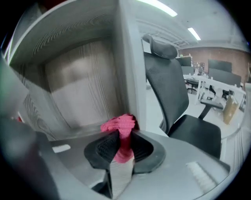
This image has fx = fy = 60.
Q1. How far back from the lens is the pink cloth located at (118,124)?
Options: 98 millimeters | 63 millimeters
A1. 98 millimeters

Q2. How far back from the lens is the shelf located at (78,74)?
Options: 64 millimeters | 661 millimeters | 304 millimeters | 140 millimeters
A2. 140 millimeters

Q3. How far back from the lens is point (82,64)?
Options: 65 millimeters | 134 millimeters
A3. 134 millimeters

